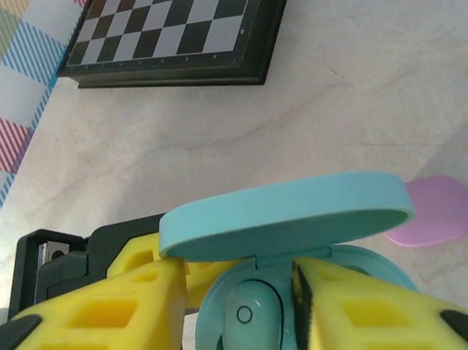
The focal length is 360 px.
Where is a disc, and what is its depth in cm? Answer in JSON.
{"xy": [436, 210], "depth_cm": 22.5}
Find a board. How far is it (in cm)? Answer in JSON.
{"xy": [186, 8], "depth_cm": 42.4}
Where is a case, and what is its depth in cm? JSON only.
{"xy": [362, 260], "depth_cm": 9.4}
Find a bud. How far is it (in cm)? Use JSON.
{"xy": [251, 318], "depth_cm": 8.9}
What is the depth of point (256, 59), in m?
0.359
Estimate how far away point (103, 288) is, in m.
0.073
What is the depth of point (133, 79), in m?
0.475
